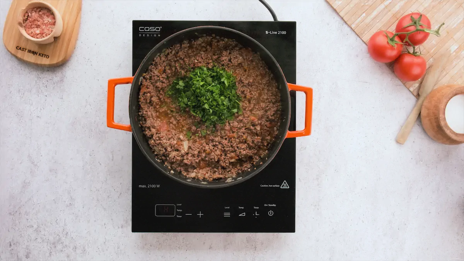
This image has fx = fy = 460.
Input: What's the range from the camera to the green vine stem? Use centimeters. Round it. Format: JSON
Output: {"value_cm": 79}
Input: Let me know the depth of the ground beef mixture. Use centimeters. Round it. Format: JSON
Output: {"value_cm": 74}
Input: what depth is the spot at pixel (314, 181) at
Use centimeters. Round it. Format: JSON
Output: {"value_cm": 85}
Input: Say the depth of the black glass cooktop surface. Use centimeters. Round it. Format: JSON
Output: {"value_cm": 77}
